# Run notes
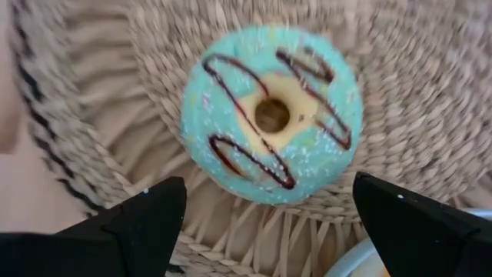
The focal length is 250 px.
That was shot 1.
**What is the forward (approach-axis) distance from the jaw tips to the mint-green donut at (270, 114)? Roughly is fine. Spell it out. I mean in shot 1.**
one centimetre

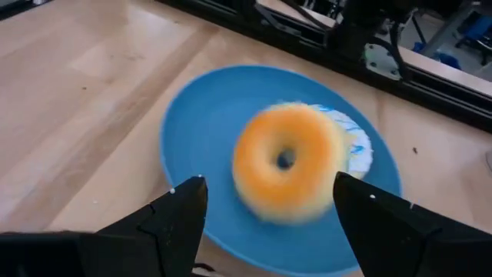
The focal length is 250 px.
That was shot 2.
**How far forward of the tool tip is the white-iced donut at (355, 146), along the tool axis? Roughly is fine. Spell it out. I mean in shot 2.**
eight centimetres

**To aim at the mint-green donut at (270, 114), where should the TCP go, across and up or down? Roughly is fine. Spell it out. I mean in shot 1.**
left by zero centimetres / up by three centimetres

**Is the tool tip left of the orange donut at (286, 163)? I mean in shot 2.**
yes

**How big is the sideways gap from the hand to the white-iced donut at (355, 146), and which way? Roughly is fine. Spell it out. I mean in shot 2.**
right by seven centimetres

